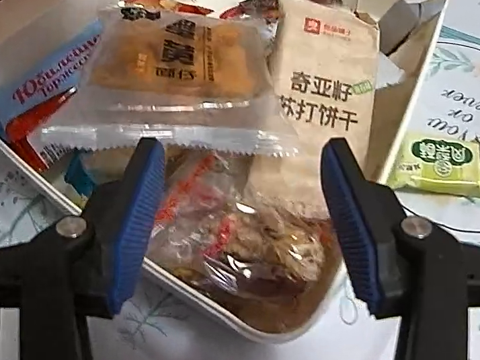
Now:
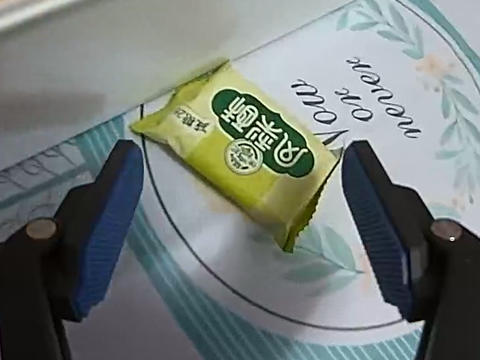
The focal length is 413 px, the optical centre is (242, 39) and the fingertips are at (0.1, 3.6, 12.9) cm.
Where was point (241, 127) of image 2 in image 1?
[432, 155]
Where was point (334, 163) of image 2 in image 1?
[478, 147]
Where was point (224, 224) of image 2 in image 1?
[450, 206]
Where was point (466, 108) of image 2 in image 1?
out of view
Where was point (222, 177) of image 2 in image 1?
[440, 183]
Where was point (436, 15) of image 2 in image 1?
[466, 37]
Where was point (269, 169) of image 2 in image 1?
[457, 166]
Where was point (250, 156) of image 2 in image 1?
[445, 165]
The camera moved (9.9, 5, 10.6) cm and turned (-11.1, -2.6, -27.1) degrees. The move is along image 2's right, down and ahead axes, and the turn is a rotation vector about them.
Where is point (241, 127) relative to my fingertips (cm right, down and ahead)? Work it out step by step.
In image 1: (432, 155)
Lens distortion: too large to triangulate
Depth by eye ≈ 14.9 cm
Right of the camera = (x − centre x) × depth ÷ focal length = (241 − 242) × 14.9 ÷ 413 = 0.0 cm
Down from the camera = (y − centre y) × depth ÷ focal length = (127 − 39) × 14.9 ÷ 413 = 3.2 cm
Offset = (right, down, depth) − fingertips = (0.0, 3.2, 14.9) − (0.1, 3.6, 12.9) = (-0.1, -0.4, 2.0) cm
Would closing now pinch that exact spot? no
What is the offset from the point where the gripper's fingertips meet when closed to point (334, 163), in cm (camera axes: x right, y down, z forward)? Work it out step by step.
In image 1: (478, 147)
Lens distortion: too large to triangulate
Depth by eye ≈ 14.8 cm
Right of the camera ≈ 3.5 cm
Down from the camera ≈ 4.6 cm
Offset = (right, down, depth) − fingertips = (3.5, 4.6, 14.8) − (0.1, 3.6, 12.9) = (3.4, 1.0, 1.9) cm
Would closing now pinch that exact spot? no
